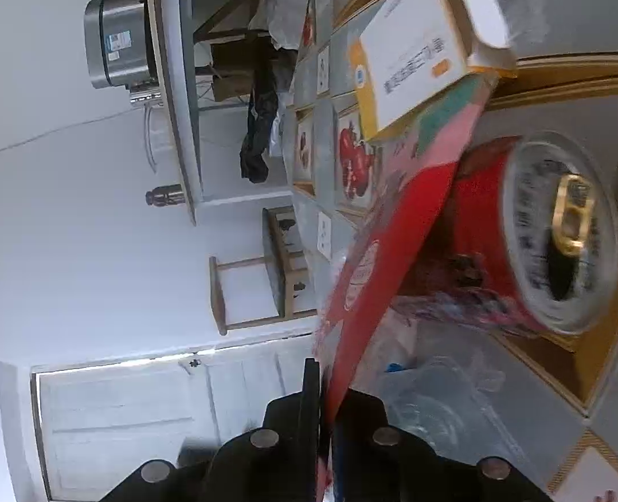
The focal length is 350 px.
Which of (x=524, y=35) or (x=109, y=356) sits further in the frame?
(x=109, y=356)

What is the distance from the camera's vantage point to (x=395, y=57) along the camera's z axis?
0.533ft

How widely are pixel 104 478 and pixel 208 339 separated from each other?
41.38 inches

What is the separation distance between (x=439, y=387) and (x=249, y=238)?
5.769 feet

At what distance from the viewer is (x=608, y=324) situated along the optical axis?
91 mm

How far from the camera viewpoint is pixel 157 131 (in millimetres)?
1177

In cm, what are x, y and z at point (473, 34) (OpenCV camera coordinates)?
(6.2, -8.5, 10.6)

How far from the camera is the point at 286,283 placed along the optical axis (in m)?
1.403

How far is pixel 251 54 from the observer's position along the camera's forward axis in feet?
5.355

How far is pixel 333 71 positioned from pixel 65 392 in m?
2.170

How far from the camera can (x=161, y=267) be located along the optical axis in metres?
1.785

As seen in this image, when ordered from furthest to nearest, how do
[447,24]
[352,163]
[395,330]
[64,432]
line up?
1. [64,432]
2. [352,163]
3. [395,330]
4. [447,24]

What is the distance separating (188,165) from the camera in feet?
3.587

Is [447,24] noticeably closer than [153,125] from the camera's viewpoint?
Yes

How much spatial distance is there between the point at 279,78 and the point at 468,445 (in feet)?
3.975

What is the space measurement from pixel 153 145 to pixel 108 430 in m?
1.532

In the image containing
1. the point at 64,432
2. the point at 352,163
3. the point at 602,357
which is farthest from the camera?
the point at 64,432

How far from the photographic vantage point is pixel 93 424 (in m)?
1.549

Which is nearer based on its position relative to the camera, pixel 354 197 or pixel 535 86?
pixel 535 86

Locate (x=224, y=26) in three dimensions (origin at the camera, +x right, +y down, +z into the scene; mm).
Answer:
(-480, -1280, 1660)

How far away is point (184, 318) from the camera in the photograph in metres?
1.714

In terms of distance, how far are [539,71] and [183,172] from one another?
3.614ft

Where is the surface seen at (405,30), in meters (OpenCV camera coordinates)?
(0.046, -0.112, 0.148)
